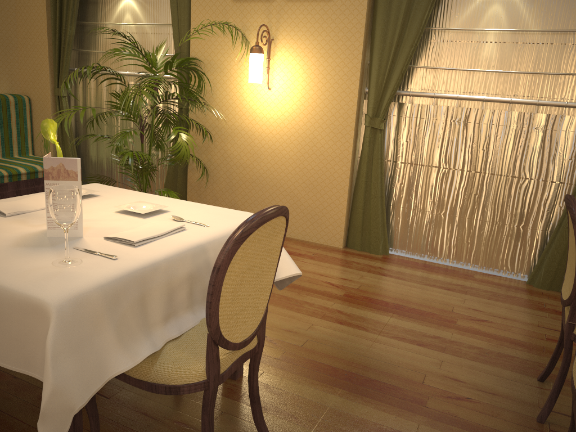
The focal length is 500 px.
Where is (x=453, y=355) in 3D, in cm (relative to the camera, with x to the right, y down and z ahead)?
(87, 74, 263)

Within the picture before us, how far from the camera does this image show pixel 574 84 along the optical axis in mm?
3524

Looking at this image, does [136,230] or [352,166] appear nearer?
[136,230]

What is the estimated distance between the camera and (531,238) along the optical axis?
3787 mm

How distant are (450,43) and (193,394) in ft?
10.3

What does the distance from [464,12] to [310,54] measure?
121 centimetres

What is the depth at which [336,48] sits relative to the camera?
3.99 metres

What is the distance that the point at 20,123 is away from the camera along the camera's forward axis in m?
5.54

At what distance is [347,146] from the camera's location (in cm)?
410

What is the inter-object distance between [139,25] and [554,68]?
151 inches

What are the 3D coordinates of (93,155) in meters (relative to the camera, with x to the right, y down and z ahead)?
(-2.20, -0.68, 5.62)

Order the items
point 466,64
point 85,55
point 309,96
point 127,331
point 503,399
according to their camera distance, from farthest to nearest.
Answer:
point 85,55 > point 309,96 > point 466,64 > point 503,399 > point 127,331

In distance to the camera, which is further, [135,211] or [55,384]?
[135,211]

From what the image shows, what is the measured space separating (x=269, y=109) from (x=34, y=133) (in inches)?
121

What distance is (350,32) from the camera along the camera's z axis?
12.8 feet

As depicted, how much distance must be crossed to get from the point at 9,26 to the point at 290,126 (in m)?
3.50

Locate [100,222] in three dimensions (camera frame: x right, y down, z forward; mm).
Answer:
(-718, 25, 1910)

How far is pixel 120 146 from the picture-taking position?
393 cm

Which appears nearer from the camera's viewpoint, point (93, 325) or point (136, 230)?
point (93, 325)

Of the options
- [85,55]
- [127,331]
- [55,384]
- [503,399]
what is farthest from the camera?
[85,55]

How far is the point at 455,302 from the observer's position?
10.9 ft

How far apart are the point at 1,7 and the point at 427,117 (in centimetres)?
461

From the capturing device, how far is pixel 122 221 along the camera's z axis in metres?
1.95
